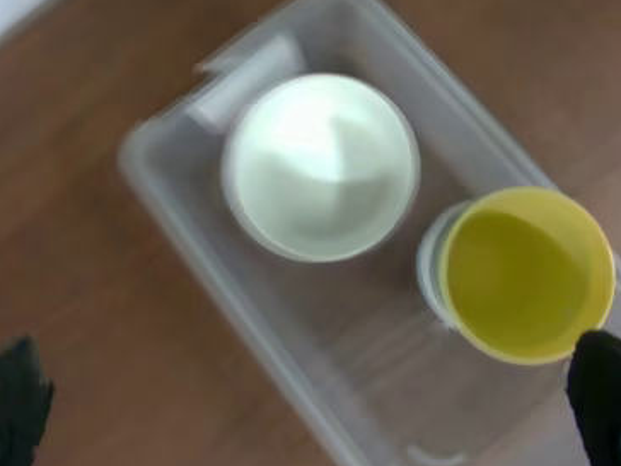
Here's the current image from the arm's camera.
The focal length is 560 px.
> Give me the width of the white bowl, please. (Unit: cm) Reply in plain English.
Close to 12.1 cm.
> Please tell me whether the yellow cup or the white bowl is farther from the camera. Reply in plain English.
Farther: the white bowl
